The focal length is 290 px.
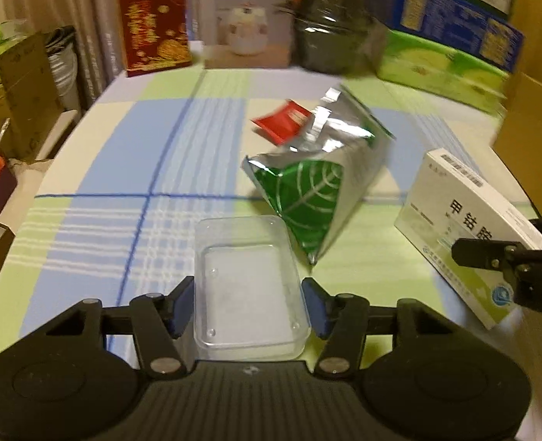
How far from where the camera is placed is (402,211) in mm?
211

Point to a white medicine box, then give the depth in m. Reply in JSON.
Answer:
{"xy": [461, 218], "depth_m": 0.165}

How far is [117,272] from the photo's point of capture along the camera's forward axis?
17.3 centimetres

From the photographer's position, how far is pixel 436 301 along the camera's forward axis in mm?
176

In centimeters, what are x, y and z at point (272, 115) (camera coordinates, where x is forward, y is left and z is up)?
(27.1, -0.2, 10.3)

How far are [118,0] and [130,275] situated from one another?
0.364 metres

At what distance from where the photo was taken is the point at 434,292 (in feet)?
0.594

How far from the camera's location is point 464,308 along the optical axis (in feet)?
0.563

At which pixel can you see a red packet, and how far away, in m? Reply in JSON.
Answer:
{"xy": [283, 122], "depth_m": 0.268}

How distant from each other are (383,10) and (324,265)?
42.0 cm

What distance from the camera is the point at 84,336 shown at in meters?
0.065

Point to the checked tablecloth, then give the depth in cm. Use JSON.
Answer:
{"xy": [109, 168], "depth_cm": 23.8}

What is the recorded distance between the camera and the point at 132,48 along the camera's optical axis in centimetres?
33.3

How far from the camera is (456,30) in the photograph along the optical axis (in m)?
0.321

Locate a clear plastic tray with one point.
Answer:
[248,276]

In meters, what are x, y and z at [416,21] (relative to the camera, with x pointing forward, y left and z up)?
(0.330, -0.234, 0.305)

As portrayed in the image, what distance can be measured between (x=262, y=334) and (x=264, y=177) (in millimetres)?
95

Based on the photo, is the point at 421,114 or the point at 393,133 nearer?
the point at 393,133

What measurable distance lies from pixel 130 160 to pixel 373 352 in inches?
9.92

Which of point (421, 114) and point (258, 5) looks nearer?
point (258, 5)

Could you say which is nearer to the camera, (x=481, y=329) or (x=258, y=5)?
(x=481, y=329)
